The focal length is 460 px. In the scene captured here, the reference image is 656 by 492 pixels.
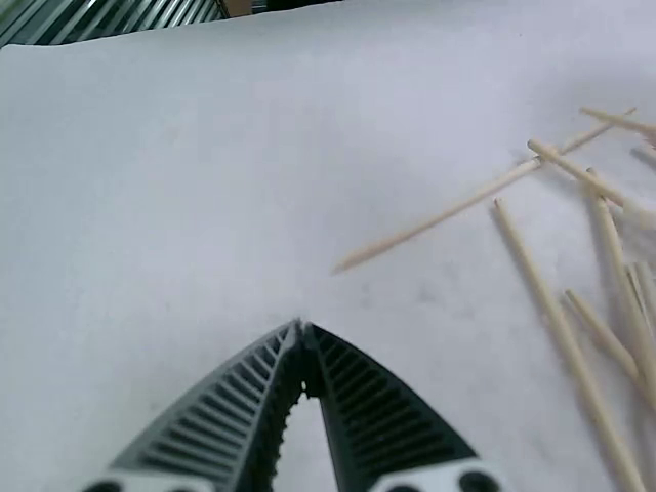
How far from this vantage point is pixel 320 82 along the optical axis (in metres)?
0.331

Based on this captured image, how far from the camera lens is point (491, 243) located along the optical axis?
0.738 feet

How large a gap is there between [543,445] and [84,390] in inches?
8.10

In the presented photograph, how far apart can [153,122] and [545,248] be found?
28.2cm

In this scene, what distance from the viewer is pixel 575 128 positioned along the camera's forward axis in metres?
0.256

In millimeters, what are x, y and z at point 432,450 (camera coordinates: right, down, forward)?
(19, 36, 83)

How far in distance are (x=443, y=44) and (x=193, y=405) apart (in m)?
0.310

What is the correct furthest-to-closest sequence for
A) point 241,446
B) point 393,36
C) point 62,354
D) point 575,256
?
point 393,36, point 62,354, point 575,256, point 241,446

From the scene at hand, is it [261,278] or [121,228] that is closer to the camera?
[261,278]

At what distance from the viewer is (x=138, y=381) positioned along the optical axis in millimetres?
223

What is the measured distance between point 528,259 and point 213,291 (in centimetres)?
15.6

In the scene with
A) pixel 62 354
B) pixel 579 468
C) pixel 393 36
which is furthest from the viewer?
pixel 393 36

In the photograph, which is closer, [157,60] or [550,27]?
[550,27]

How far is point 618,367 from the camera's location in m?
0.180

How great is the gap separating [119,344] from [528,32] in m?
0.321

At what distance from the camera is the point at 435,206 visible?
245mm

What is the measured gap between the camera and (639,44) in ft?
0.935

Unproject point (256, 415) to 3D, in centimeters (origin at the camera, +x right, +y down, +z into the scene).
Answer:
(-1.5, 3.4, 9.4)

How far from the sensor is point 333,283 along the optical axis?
23.1 centimetres

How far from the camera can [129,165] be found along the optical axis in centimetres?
32.2

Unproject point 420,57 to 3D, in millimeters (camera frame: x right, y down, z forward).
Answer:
(64, -132, 324)

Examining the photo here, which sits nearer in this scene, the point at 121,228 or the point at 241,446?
the point at 241,446

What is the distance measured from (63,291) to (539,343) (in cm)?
25.2
